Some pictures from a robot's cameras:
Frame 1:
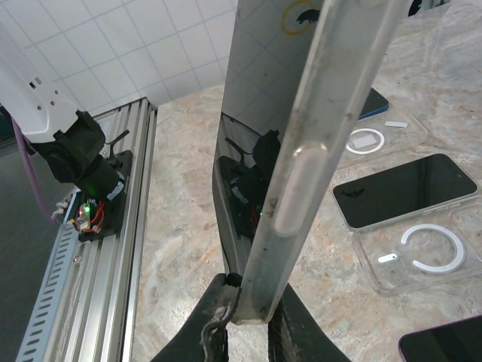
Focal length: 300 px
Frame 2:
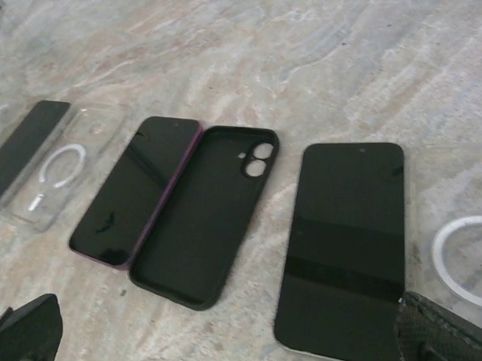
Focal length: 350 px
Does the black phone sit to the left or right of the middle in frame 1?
right

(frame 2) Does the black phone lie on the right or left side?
left

